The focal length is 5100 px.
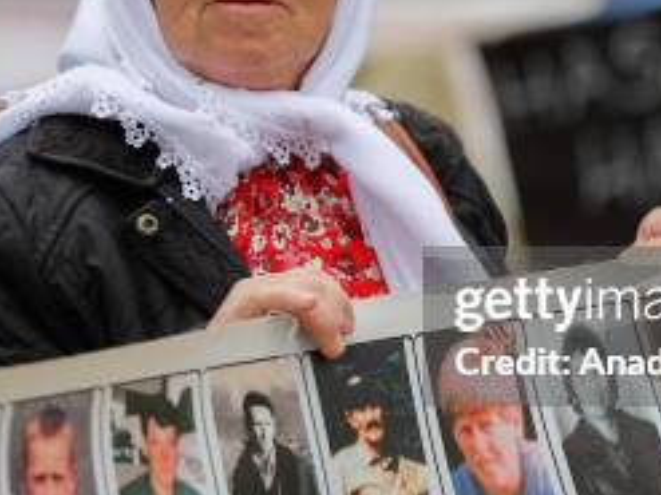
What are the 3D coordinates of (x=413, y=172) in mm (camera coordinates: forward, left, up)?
(5699, -93, 84)

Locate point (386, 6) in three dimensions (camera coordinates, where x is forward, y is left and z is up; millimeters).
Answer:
(11948, -132, 565)

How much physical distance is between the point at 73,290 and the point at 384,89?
18.7ft

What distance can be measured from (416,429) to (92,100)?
65 cm

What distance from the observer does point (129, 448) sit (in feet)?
16.5

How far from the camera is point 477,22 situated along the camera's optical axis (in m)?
11.5

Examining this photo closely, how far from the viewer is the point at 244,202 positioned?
563 cm

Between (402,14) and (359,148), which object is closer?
(359,148)

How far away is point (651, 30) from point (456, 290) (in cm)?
583

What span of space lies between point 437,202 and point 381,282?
12cm

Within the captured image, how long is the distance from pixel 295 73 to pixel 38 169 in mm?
374

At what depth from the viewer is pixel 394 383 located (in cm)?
518

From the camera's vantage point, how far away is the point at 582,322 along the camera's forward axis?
5.34 metres

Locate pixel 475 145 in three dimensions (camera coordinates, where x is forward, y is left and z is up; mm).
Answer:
(11260, -319, 224)

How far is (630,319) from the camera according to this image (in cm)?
536

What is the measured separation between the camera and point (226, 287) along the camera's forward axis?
214 inches

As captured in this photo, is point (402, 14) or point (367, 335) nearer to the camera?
point (367, 335)

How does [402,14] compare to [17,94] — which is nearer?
[17,94]

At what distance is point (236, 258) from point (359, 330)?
33 centimetres

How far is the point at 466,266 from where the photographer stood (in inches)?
218

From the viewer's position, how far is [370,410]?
515 centimetres
